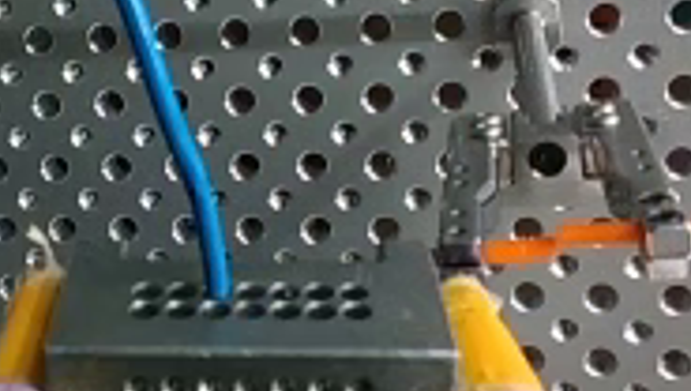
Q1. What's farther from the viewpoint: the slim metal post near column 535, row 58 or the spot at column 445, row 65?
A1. I'd go with the spot at column 445, row 65.

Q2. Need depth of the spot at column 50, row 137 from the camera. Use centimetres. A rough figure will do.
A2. The depth is 34 cm.

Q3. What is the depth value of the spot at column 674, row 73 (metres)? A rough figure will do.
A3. Depth: 0.31 m.

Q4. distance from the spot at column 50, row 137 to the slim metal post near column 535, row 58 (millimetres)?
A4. It's about 156 mm.

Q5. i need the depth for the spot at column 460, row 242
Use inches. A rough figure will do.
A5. I'd say 6 in.

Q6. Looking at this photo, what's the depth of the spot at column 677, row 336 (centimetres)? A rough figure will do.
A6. It's about 33 cm away.

